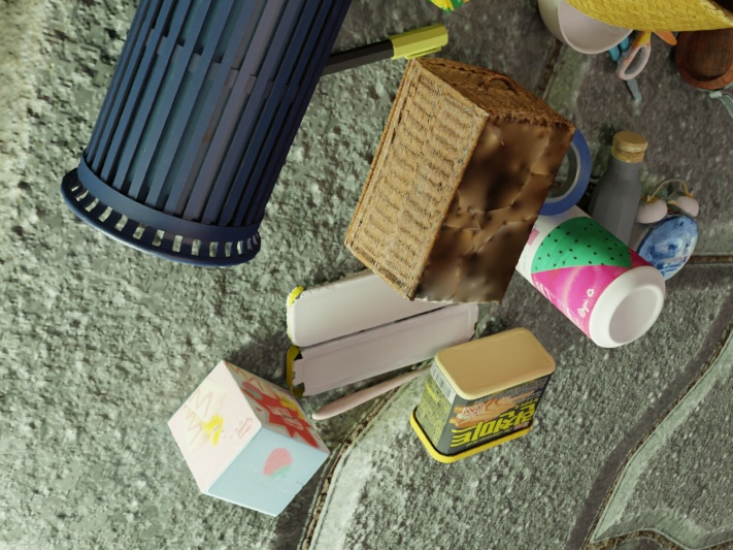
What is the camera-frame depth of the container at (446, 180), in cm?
81.6
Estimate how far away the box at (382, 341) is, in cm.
91.5
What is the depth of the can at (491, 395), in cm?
99.0
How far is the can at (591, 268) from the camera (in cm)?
91.6
